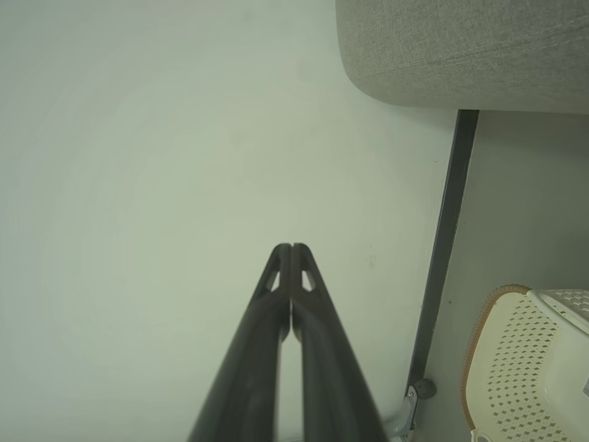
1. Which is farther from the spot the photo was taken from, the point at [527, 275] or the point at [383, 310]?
The point at [383, 310]
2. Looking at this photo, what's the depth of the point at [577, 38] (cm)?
14.3 cm
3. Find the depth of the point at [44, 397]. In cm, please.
75.2 cm
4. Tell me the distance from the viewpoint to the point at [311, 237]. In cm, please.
68.1 cm
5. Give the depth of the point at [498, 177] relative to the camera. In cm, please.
57.9 cm
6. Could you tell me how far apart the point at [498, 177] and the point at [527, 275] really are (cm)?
19.4 cm
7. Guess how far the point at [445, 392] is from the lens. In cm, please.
78.5 cm
